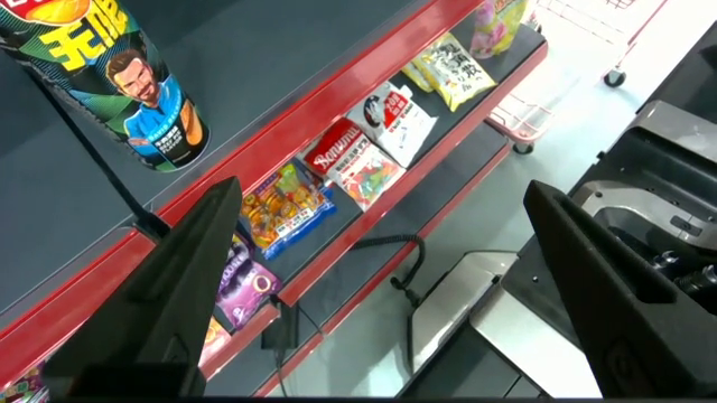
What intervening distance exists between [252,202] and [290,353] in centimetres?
50.1

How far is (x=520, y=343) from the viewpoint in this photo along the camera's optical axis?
0.32 meters

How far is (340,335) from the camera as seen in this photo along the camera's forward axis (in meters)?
1.13

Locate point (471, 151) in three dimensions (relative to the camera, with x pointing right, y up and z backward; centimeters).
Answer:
(37.3, 18.7, -121.8)

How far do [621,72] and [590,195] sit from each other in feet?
5.03

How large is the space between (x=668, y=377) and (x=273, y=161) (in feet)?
0.99

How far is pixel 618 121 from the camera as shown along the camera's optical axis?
1.47 metres

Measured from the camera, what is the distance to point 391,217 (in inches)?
44.48

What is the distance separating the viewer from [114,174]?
307 mm

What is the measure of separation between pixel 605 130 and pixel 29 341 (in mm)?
1738

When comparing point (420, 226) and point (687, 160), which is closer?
point (687, 160)

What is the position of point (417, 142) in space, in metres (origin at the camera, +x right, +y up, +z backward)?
(0.122, 0.136, -0.766)

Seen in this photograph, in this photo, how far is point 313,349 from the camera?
1.05m

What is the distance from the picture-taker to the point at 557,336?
32.4 cm

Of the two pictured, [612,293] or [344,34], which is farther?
[344,34]

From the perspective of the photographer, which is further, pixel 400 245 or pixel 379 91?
pixel 400 245

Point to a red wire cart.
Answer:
[538,106]

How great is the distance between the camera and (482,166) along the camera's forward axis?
121.0 centimetres
